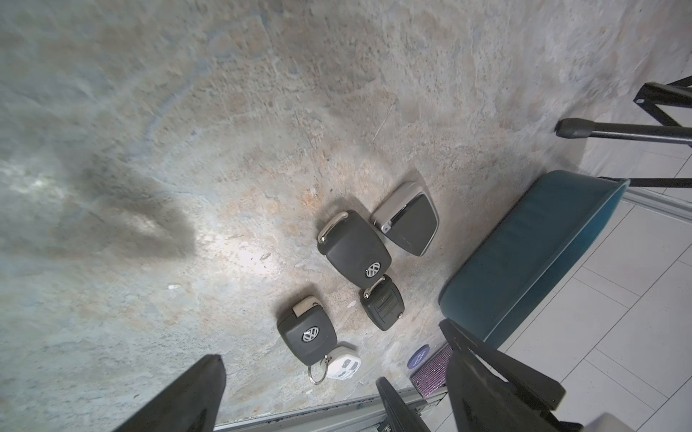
If the camera turned away from the dark teal storage box seen at column 553, row 224 by mistake, from which edge of the view would the dark teal storage box seen at column 553, row 224 leave, right or left? Right
With a dark bar growing down from the image's top, would the car key seen at column 349, row 243 stay uncovered longer than the small white remote seen at column 344, row 360? No
If the image were mistakenly rotated 180 degrees, which side of centre would the dark teal storage box seen at column 553, row 224 land on, left or right? Left
